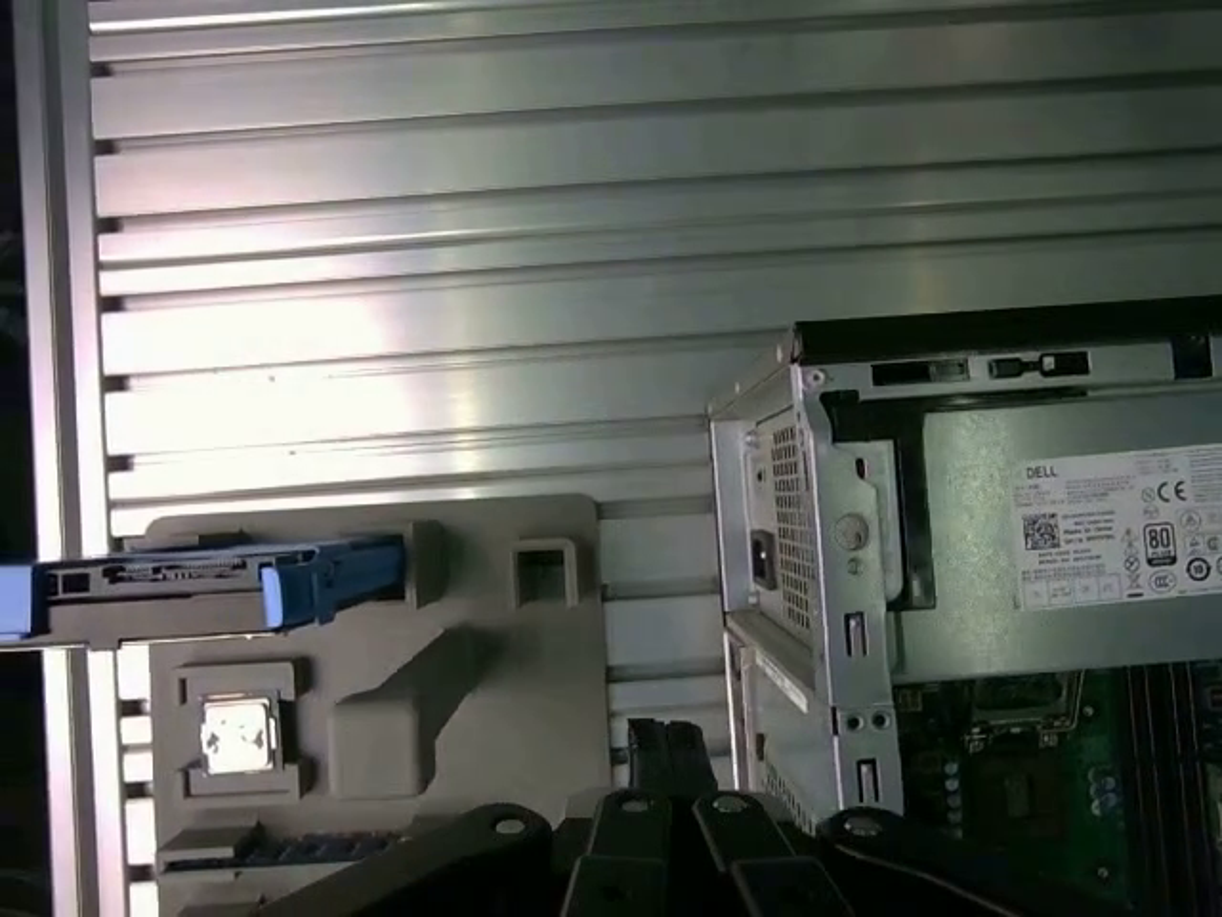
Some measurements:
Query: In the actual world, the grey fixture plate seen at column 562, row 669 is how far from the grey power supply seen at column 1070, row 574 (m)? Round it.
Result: 0.22m.
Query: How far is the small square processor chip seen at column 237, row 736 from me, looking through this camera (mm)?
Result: 345mm.
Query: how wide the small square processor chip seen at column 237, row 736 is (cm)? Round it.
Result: 3cm.
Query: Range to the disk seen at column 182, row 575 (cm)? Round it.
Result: 21cm.
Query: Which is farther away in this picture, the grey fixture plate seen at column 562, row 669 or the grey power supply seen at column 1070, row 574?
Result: The grey fixture plate.
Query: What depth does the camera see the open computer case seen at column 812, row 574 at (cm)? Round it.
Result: 21cm.
